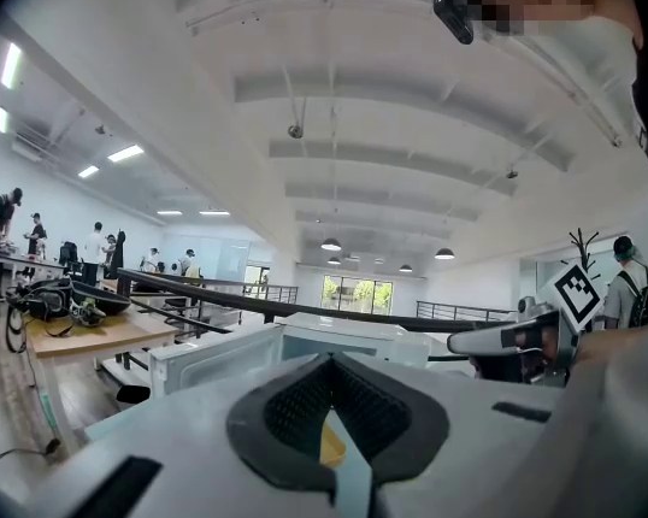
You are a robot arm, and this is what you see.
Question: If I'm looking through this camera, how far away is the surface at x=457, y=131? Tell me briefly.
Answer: About 2.21 metres from the camera.

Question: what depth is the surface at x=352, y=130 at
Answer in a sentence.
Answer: The depth is 2.74 metres.

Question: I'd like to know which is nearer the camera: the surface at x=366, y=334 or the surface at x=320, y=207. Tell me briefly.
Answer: Closer: the surface at x=366, y=334

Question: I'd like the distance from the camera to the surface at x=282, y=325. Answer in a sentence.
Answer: Its depth is about 0.52 metres.

